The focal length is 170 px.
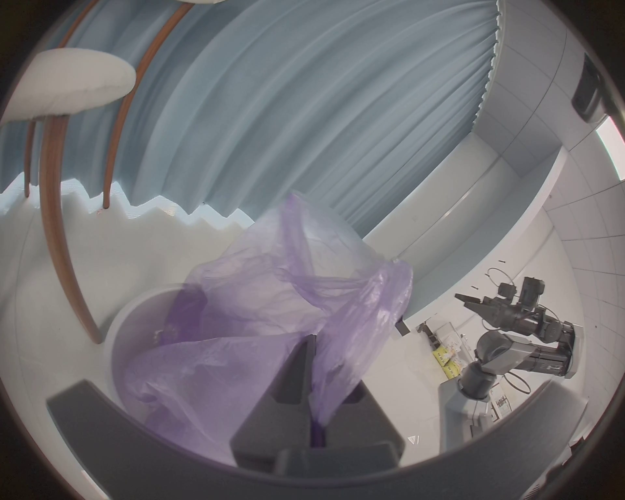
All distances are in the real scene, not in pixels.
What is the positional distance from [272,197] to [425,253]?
2.42m

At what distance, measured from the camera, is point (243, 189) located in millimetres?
663

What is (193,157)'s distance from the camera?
459mm

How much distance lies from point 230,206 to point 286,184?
28.8cm

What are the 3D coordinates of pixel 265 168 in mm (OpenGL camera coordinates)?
(-228, 400, -757)

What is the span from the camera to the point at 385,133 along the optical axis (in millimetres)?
910

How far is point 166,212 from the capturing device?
1.713 feet

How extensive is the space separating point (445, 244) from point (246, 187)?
8.864 feet

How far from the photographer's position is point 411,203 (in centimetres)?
234.8

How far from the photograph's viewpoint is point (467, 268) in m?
1.24

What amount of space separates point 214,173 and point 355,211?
1.35m

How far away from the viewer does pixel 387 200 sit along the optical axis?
196.3cm

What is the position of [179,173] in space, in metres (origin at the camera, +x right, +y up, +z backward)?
(-0.480, 0.278, -0.479)

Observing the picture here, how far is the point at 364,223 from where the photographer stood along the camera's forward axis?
2.11 metres

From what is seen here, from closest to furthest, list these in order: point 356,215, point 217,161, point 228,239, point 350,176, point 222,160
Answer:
point 217,161, point 222,160, point 228,239, point 350,176, point 356,215

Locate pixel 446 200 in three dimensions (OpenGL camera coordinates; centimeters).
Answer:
(203.6, 77.1, -207.7)

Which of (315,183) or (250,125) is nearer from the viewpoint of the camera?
(250,125)

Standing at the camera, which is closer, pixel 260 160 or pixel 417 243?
pixel 260 160

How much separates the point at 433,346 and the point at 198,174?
119.63 inches

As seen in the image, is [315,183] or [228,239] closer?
[228,239]

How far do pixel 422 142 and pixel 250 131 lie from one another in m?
1.58

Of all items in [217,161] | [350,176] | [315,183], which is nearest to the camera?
[217,161]

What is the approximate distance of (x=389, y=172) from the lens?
1.39 m
